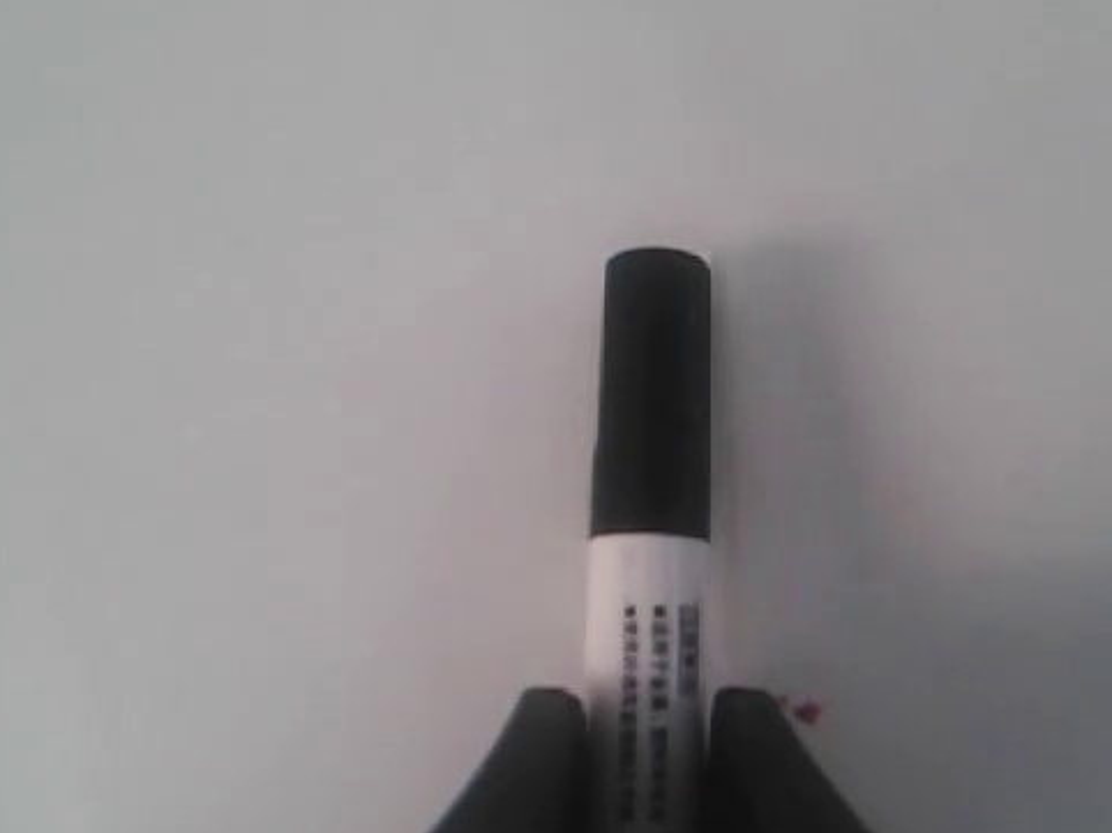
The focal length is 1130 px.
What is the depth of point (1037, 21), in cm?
16.9
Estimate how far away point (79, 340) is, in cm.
15.2
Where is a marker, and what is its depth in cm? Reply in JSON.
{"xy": [649, 492], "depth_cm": 11.3}
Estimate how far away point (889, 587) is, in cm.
15.1
